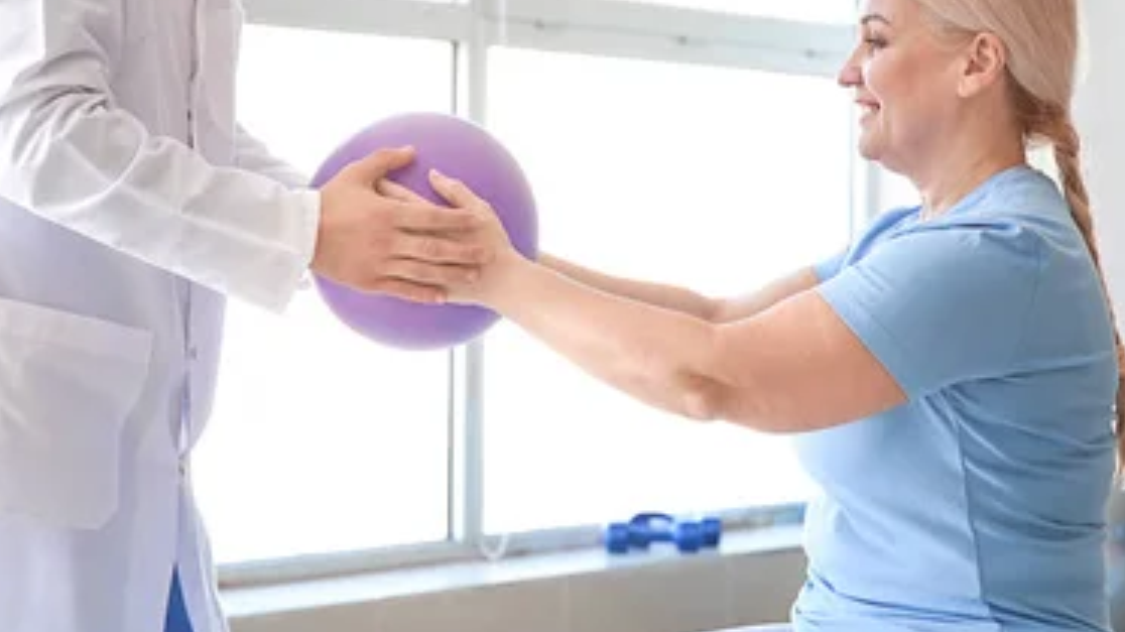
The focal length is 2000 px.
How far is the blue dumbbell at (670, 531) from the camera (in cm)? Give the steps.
Edge pixels: (604, 534), (721, 531)
Physical size ≈ 26.6 cm
Size in pixels = √((721 − 604)² + (534 − 531)²) = 117 px
Depth = focal length × physical size / size in pixels = 2000 × 26.6 / 117 = 454.7 cm
